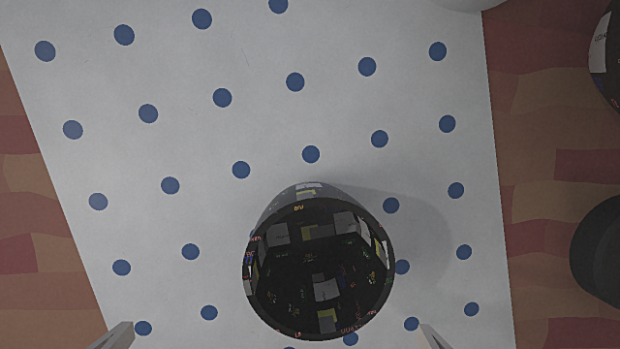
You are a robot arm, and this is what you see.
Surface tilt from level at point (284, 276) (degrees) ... 84
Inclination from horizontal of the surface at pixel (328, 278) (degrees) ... 84
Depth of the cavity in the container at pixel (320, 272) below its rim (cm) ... 5.8
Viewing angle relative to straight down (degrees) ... 10
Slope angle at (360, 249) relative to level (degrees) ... 85
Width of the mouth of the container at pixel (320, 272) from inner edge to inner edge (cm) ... 7.1
